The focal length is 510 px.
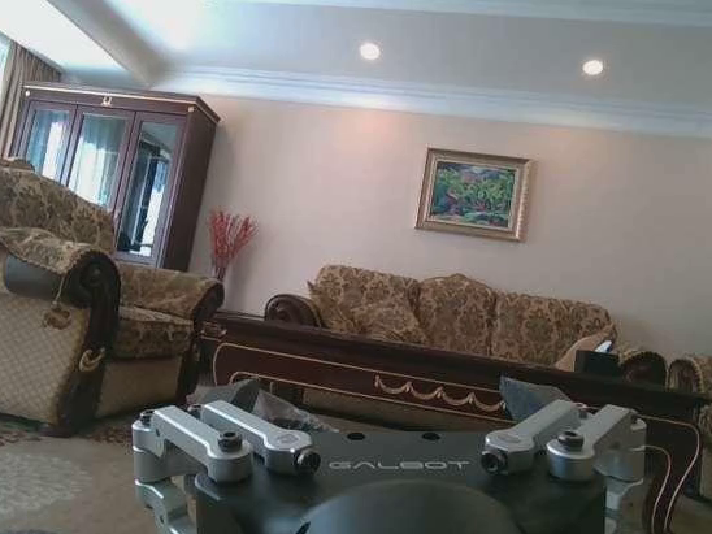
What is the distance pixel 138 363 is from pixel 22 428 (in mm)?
473

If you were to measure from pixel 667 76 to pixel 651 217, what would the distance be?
0.976 metres

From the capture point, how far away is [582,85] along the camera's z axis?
3.723 metres

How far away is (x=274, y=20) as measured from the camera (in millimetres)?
3545

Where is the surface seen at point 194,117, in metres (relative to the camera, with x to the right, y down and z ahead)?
(-1.255, -1.160, 3.949)

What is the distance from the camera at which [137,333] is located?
2.019 metres

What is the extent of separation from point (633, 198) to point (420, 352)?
2.845 meters

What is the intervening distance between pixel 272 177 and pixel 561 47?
233.1 cm

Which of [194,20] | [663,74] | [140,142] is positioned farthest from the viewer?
[140,142]

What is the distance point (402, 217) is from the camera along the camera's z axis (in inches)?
157.33

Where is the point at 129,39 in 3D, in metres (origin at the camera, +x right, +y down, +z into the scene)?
(-1.819, -1.826, 4.071)

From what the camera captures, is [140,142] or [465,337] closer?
[465,337]

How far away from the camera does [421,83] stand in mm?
4067

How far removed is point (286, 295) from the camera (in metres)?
3.115

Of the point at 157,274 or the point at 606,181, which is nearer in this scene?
the point at 157,274

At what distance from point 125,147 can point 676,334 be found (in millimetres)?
4326

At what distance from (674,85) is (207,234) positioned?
3.661 m

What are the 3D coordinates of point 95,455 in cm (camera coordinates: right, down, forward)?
(-84.4, 61.1, 163.4)

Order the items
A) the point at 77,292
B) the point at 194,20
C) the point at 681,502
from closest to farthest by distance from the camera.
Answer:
the point at 77,292 < the point at 681,502 < the point at 194,20

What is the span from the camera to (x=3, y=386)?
175.1 cm

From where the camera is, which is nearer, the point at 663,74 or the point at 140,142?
the point at 663,74

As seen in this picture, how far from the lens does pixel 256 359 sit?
187.0 centimetres

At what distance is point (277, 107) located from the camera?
14.090ft
